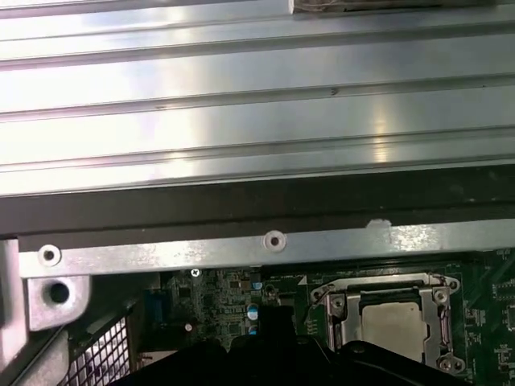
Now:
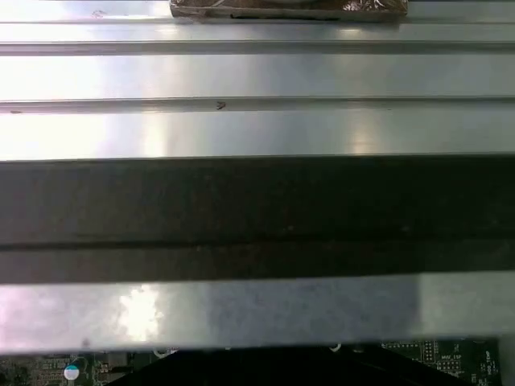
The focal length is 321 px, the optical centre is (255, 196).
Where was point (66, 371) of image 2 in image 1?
[249, 313]
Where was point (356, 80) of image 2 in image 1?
[454, 63]
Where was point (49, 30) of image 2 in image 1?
[184, 32]
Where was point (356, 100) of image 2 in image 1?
[454, 81]
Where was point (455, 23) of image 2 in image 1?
out of view
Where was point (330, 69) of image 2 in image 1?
[431, 54]
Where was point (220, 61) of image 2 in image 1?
[334, 52]
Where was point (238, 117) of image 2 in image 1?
[351, 102]
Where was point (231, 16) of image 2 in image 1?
[344, 10]
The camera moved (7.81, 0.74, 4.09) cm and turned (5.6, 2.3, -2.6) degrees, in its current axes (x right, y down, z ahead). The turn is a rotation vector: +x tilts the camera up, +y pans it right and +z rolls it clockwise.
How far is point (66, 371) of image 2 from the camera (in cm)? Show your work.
In image 1: (249, 313)
Lens distortion: small
Without the rotation = (249, 313) rotated by (-5.6, -2.3, 2.6) degrees = (229, 350)
Disparity in x = 229 − 66 = 163 px
Pixels from centre = 229 − 255 = -26 px
Depth = (focal length × move right − pixels from centre × move ahead) ÷ disparity = (321 × 7.81 − (-26) × 4.09) ÷ 163 = (2507.01 − (-106.34)) ÷ 163 = 2613.35 ÷ 163 = 16.0 cm
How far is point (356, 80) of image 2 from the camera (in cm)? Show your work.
In image 1: (454, 63)
Lens distortion: small
Without the rotation = (454, 63) rotated by (-5.6, -2.3, 2.6) degrees = (435, 109)
Disparity in x = 435 − 356 = 79 px
Pixels from centre = 435 − 255 = 180 px
Depth = (focal length × move right − pixels from centre × move ahead) ÷ disparity = (321 × 7.81 − 180 × 4.09) ÷ 79 = (2507.01 − 736.2) ÷ 79 = 1770.81 ÷ 79 = 22.4 cm
